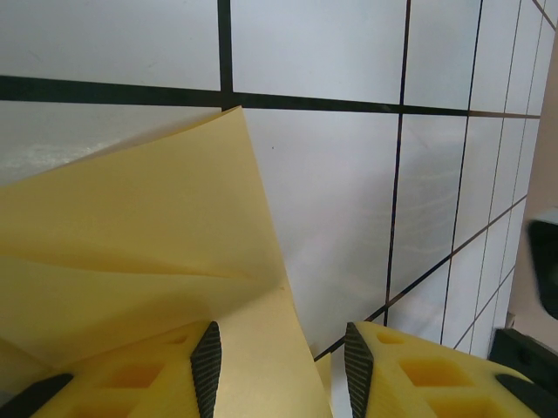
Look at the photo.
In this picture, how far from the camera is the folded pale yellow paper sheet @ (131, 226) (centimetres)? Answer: 7.6
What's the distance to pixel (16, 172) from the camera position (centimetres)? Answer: 5.9
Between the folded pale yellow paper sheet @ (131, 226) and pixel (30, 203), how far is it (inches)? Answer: 0.8
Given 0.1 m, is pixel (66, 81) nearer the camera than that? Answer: Yes
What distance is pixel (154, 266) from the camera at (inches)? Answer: 3.2
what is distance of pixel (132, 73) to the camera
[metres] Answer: 0.071
